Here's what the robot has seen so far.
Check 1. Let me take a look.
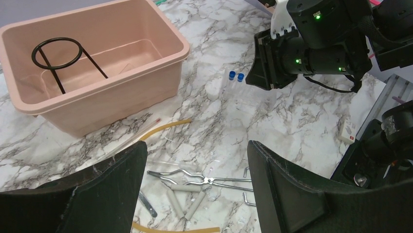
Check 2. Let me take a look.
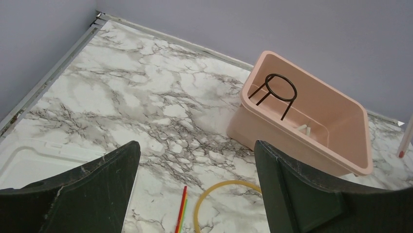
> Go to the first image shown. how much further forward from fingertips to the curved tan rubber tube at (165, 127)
20.2 cm.
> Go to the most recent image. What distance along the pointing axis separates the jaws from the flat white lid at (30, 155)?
The flat white lid at (30, 155): 9.7 cm.
